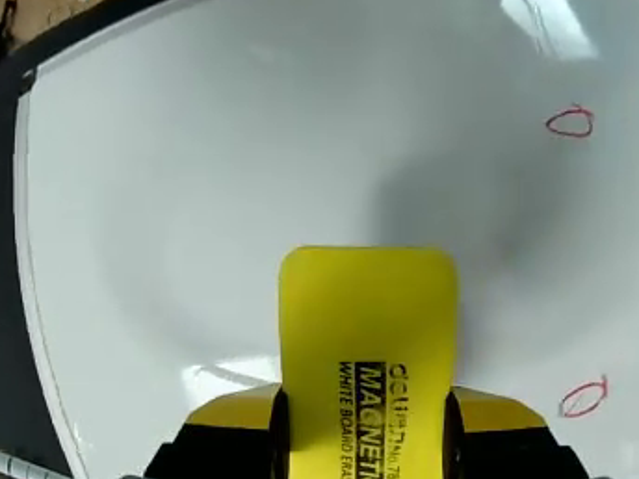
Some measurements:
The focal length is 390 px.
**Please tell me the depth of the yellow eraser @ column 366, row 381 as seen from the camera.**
around 95 mm

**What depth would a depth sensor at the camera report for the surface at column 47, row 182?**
around 230 mm

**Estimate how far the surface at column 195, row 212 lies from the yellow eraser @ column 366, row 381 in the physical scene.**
around 151 mm

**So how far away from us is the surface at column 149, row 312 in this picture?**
around 213 mm

